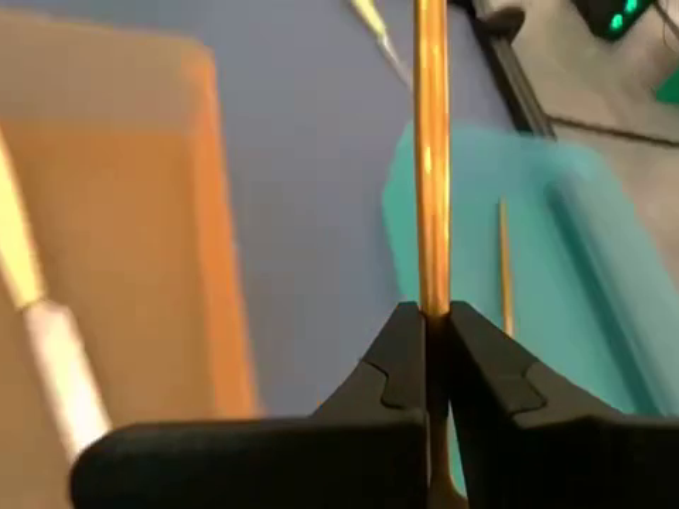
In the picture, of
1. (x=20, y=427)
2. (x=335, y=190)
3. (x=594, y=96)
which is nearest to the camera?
(x=20, y=427)

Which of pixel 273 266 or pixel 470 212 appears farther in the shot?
pixel 470 212

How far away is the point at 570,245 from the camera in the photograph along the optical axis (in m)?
0.373

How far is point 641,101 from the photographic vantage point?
2.434 m

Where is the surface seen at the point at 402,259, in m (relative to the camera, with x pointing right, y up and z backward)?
(0.044, -0.003, -0.316)

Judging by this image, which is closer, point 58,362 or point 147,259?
point 58,362

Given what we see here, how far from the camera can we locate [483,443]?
0.070 m

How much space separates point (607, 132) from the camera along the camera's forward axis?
2117 mm

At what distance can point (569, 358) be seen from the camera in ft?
1.041

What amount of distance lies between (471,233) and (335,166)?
118mm

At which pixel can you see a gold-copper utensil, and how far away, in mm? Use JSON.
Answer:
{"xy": [429, 127], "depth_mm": 89}

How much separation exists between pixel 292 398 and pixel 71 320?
0.117 metres

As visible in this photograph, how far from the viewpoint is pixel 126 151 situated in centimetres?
29.9

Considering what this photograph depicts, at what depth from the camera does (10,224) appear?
243 millimetres

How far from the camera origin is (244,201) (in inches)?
12.09

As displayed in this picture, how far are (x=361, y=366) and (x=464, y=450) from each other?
0.088 ft

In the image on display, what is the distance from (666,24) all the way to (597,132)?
150.1 cm

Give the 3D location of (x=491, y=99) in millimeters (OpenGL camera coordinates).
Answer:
(159, 162, -464)
